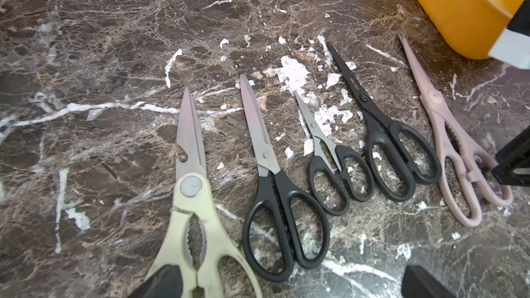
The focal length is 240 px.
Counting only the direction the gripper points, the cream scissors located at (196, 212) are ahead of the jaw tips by 6.8 cm.
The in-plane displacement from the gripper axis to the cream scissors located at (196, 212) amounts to 6.9 cm to the left and 3.0 cm down.
